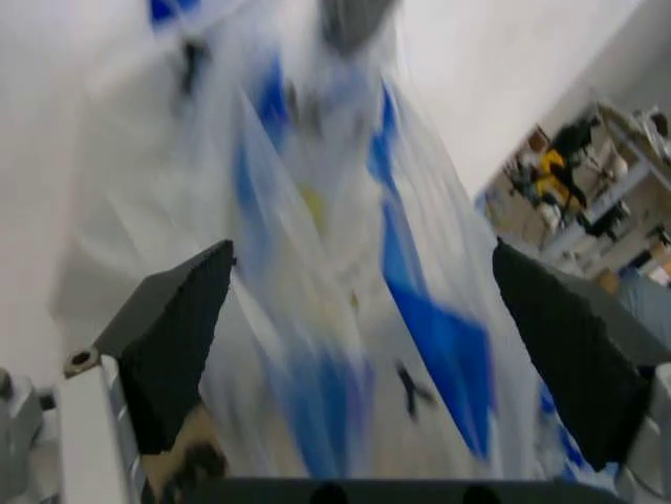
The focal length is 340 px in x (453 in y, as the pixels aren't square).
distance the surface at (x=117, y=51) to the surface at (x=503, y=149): 59.6 centimeters
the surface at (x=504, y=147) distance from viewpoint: 61.1 centimeters
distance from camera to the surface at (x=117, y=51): 23.4 centimeters
